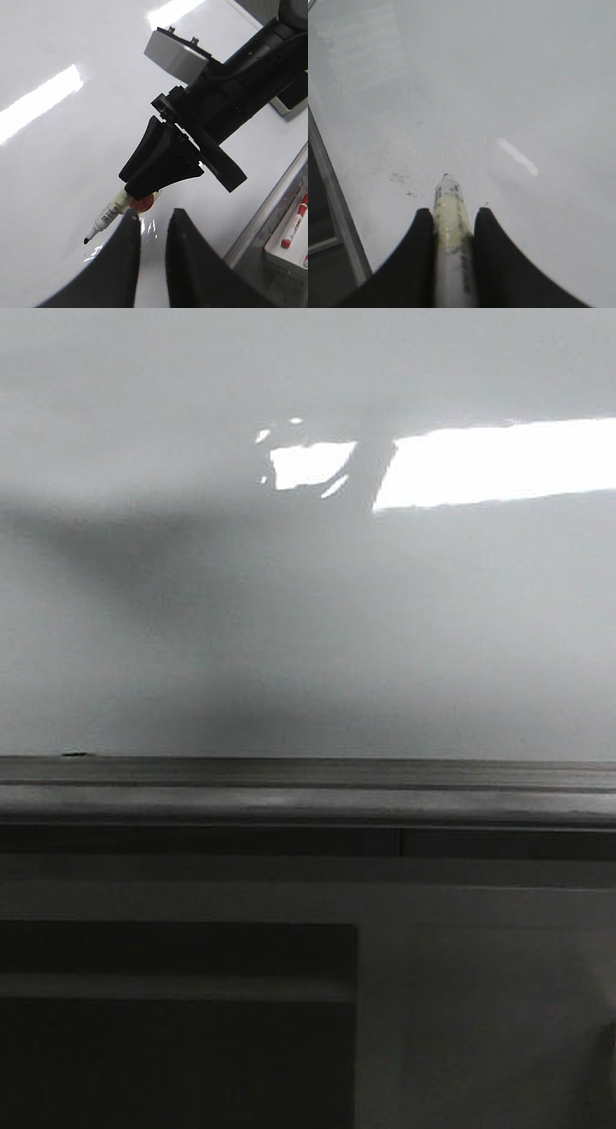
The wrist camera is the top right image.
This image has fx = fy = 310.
How far is the whiteboard @ 505,96 from me, looking through this camera?
0.263 m

Q: distance between the whiteboard @ 505,96 and the point at 425,197?
0.115 m

I'm checking: the point at 448,29 further than 0.15 m from the camera?
yes

0.033 m: is the point at 511,255 farther than that from the camera?
yes

how far away is the marker @ 452,237 from the camera in this shot
0.095 m

Can you tell how much farther the camera is from the point at 422,153 than from the point at 612,183?
0.109 m

Depth reading at the point at 425,197?
0.288 m

